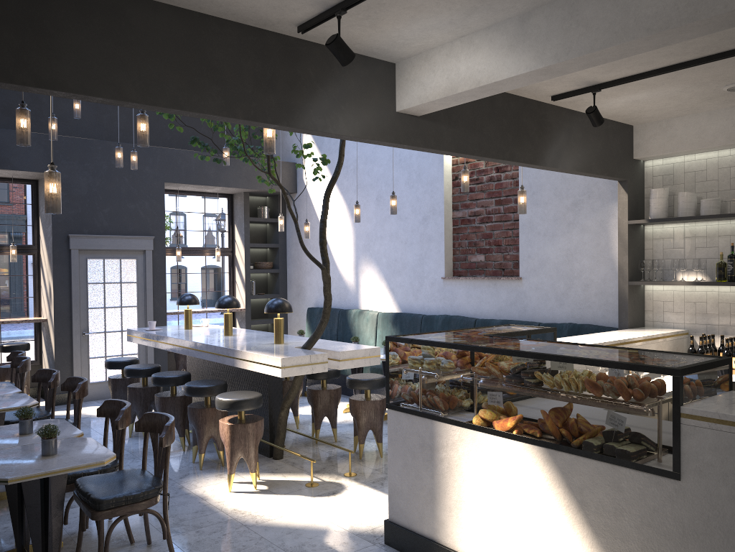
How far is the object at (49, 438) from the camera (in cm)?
338.1
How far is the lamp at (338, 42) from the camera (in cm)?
310.9
